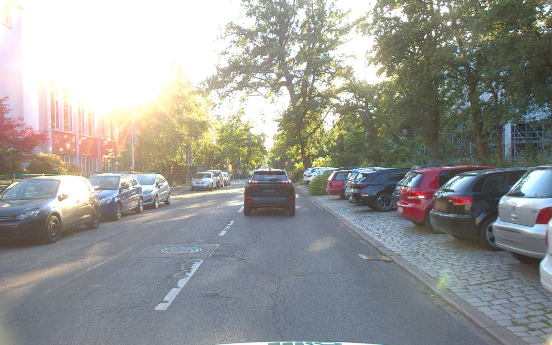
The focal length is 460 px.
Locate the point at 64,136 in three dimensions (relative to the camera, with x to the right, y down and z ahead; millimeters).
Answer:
(-15731, -2324, 33827)

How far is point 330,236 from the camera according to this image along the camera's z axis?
10989mm

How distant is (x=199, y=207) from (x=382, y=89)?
35.1m

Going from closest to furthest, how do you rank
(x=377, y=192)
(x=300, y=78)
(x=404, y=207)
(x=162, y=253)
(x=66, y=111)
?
(x=162, y=253) < (x=404, y=207) < (x=377, y=192) < (x=66, y=111) < (x=300, y=78)

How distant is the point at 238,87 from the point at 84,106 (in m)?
13.5

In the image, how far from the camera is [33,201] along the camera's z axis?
34.1ft

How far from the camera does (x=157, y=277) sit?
21.1 feet

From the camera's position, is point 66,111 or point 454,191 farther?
point 66,111

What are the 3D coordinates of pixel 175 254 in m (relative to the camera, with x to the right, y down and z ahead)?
(-1.82, 1.42, 8.10)

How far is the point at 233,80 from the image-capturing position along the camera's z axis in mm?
43780

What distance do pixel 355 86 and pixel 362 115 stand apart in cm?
228

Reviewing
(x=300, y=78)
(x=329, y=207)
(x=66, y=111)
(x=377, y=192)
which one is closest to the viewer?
(x=377, y=192)

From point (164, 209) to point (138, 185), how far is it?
70.8 inches

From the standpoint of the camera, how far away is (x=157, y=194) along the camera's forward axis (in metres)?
20.2

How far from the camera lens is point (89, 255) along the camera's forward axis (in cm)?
829

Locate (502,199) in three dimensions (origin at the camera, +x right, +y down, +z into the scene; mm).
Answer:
(3429, 442, 7178)

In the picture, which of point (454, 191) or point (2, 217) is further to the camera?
point (2, 217)

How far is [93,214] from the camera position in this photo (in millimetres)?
13008

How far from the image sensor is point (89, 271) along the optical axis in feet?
22.4

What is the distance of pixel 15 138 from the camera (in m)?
20.0

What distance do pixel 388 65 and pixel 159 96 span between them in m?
22.7

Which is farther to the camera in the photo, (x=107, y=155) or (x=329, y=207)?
(x=107, y=155)

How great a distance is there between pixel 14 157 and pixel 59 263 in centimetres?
1451
